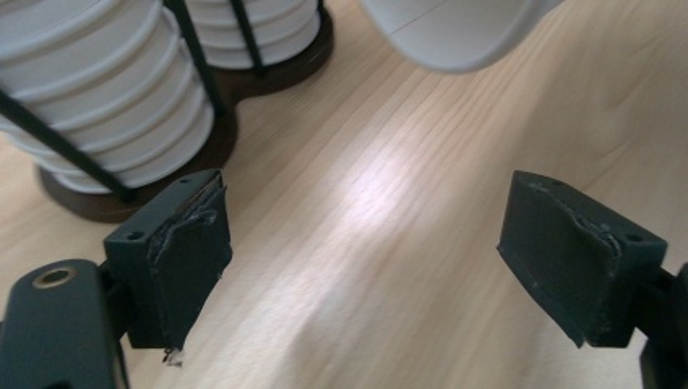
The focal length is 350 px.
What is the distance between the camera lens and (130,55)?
13.0 centimetres

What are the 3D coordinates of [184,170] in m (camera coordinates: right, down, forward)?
(-0.080, -0.012, 0.176)

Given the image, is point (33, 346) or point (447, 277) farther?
point (447, 277)

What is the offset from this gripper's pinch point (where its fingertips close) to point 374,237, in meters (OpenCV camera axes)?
(0.004, 0.018, 0.054)

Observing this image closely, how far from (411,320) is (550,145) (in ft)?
0.404

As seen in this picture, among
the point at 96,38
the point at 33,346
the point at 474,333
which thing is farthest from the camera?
the point at 474,333

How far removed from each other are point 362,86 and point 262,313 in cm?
14.5

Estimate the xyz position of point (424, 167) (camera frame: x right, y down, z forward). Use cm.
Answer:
(4.2, -1.4, 18.5)

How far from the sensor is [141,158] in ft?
0.514

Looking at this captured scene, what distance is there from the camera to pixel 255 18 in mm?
187

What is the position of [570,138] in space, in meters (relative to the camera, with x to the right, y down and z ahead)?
(0.123, -0.031, 0.191)

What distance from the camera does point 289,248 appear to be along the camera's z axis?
0.165 m

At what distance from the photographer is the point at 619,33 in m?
0.237

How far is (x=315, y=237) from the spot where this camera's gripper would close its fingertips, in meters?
0.063

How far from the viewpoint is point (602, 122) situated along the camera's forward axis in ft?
0.643

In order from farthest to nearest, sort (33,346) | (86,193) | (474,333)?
(86,193)
(474,333)
(33,346)

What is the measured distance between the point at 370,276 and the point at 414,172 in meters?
0.061

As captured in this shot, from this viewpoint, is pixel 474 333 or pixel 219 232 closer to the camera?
pixel 219 232

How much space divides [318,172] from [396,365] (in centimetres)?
9.9

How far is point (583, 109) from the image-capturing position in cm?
20.1

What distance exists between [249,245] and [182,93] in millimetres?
76

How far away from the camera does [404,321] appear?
0.145 metres

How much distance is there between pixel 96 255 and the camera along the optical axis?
0.168 meters

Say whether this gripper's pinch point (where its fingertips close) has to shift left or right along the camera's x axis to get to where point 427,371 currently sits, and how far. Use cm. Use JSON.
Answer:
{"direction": "right", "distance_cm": 2.2}

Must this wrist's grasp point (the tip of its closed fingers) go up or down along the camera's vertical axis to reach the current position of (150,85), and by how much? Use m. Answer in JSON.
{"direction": "up", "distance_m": 0.046}

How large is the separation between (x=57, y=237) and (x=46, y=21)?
0.112 metres

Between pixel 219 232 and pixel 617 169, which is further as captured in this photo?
pixel 617 169
